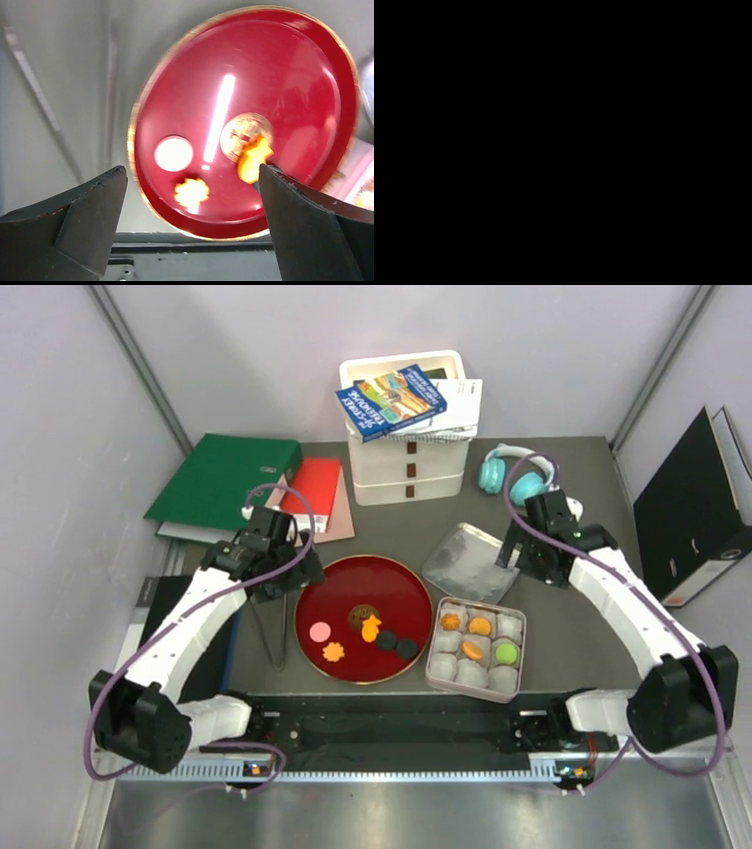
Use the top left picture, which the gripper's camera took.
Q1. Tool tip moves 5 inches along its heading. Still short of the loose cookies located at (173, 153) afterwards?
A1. no

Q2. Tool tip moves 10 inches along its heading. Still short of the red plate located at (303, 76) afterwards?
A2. no

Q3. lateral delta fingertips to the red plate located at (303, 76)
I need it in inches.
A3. right: 5.6

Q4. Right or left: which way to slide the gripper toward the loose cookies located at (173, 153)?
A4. left

